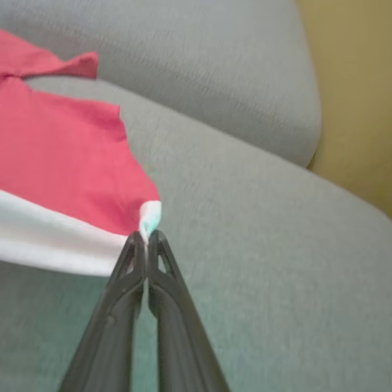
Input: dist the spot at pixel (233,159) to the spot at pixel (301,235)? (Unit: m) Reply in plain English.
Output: Straight-line distance, the spot at pixel (233,159) to the spot at pixel (301,235): 0.09 m.
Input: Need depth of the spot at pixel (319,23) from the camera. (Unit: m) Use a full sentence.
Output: The spot at pixel (319,23) lies at roughly 0.73 m from the camera.
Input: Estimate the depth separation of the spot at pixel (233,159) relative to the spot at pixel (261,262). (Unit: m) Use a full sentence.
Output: The front-to-back separation from the spot at pixel (261,262) back to the spot at pixel (233,159) is 0.07 m.
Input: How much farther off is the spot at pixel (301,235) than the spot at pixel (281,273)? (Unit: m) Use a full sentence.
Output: Along the optical axis, the spot at pixel (301,235) is offset behind the spot at pixel (281,273) by 0.04 m.
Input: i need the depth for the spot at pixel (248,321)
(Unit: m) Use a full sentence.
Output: The estimated depth of the spot at pixel (248,321) from the camera is 0.17 m.
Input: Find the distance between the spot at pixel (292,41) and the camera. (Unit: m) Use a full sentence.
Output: From the lens, the spot at pixel (292,41) is about 0.58 m away.
